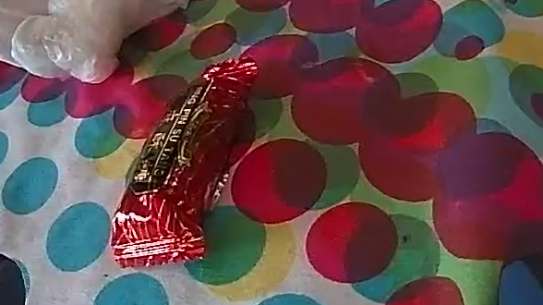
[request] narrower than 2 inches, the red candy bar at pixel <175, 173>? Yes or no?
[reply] Yes.
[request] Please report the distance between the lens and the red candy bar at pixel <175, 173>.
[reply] 5.9 inches.
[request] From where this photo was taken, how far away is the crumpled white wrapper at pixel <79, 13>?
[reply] 7.5 inches.
